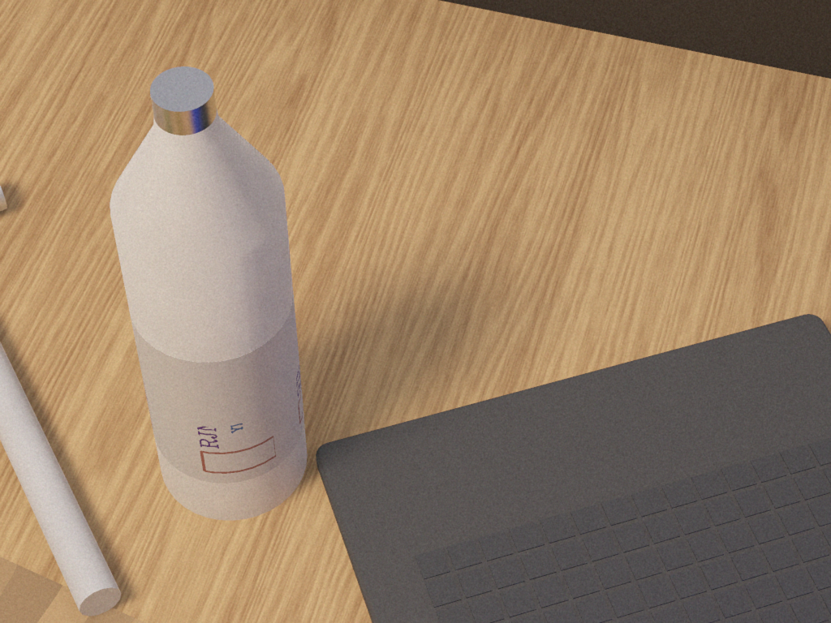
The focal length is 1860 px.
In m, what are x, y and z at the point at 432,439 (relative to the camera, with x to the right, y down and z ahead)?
(0.010, 0.076, 1.115)

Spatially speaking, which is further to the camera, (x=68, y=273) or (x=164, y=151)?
(x=68, y=273)

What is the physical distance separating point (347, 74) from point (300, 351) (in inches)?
9.78

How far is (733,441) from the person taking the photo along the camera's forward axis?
3.652ft

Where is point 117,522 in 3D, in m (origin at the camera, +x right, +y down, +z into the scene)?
(-0.175, 0.124, 1.093)

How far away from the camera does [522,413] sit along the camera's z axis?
3.696ft

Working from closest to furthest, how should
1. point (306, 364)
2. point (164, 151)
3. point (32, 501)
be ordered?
point (164, 151)
point (32, 501)
point (306, 364)

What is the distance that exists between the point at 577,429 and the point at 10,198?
0.419 m

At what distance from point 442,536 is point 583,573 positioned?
0.083 metres

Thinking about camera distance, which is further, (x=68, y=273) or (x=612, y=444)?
(x=68, y=273)

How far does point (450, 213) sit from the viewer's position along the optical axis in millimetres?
1242

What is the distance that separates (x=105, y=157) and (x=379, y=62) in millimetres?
208

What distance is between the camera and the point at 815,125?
50.86 inches

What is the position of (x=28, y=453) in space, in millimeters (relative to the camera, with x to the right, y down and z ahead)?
(-226, 83, 1091)

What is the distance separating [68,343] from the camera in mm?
1175

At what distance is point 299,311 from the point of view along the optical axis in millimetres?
1191

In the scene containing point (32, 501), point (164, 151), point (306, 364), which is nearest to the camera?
point (164, 151)

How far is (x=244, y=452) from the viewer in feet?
3.418

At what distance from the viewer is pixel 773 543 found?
106.9 cm

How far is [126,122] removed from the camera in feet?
4.250

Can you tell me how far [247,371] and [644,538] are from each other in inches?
10.06

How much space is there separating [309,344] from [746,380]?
27.2 cm
